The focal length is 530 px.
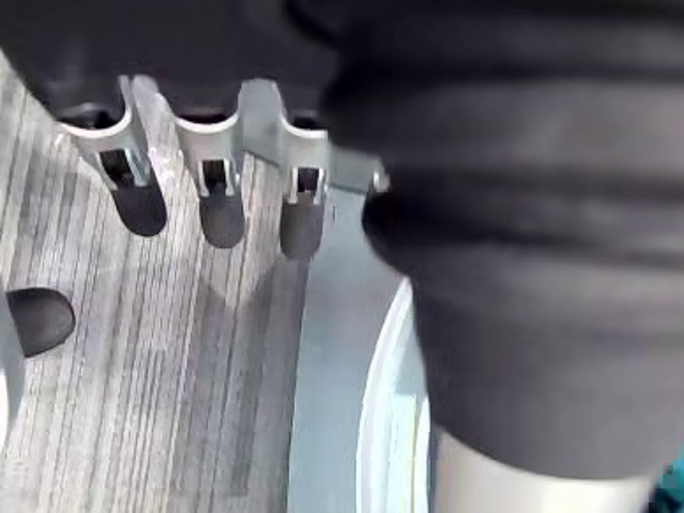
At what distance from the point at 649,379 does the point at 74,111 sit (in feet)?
0.363

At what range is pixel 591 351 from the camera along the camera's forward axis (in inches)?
2.48

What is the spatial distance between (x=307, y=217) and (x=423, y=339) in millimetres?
105

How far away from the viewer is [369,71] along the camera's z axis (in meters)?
0.062

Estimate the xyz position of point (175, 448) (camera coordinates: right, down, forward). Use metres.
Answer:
(-0.187, 0.215, 0.561)

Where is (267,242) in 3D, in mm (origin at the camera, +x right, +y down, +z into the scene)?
(-91, -16, 645)

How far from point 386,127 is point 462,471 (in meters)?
0.051

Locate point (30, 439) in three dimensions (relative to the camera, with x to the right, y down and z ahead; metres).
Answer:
(-0.321, 0.188, 0.505)

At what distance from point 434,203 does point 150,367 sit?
1.851 ft

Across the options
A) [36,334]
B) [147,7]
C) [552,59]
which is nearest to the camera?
[552,59]

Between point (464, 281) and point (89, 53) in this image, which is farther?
point (89, 53)

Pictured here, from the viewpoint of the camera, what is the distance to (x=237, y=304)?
2.029 ft

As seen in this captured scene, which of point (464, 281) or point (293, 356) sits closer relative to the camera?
point (464, 281)

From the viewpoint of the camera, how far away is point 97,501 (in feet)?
1.707

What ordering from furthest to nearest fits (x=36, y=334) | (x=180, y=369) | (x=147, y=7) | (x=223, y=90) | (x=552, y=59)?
(x=180, y=369) → (x=36, y=334) → (x=223, y=90) → (x=147, y=7) → (x=552, y=59)

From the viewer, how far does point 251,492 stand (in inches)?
23.13

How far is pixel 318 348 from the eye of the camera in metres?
0.580

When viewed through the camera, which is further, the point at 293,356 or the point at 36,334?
the point at 293,356

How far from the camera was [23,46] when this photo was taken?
8.5 centimetres

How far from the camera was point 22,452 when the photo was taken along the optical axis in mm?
500

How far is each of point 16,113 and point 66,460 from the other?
36.4cm

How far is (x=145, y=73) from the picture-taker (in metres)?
0.087

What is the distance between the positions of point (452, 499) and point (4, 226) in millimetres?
579
